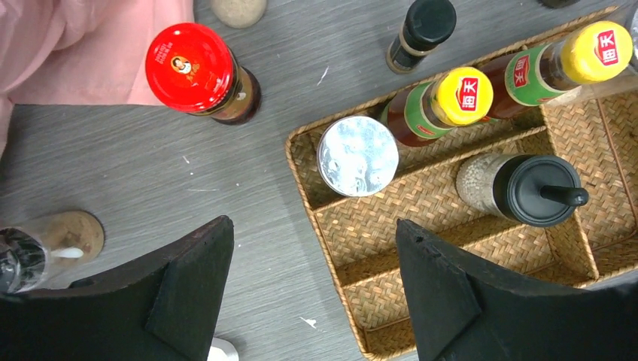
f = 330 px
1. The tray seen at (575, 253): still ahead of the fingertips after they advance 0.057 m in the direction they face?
Yes.
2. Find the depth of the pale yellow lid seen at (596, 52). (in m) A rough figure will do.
0.18 m.
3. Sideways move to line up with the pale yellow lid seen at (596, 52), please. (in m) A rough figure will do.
Right 0.16 m.
